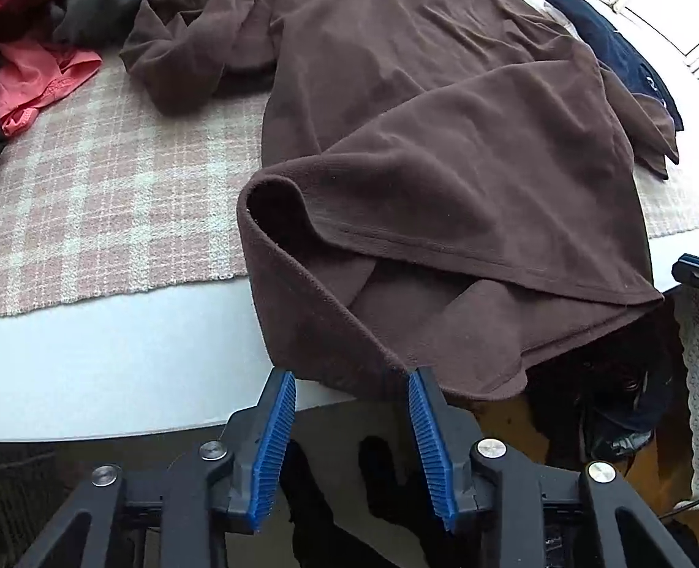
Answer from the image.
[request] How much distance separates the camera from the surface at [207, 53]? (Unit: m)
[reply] 0.19 m, roughly.
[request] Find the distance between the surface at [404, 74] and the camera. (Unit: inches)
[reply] Maybe 10 in.
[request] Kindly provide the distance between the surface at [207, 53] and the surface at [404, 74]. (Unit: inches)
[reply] About 6 in apart.
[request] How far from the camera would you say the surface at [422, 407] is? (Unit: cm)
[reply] The surface at [422, 407] sits about 10 cm away.
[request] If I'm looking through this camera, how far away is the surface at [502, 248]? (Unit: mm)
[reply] Around 238 mm.
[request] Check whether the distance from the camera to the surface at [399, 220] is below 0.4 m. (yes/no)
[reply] yes
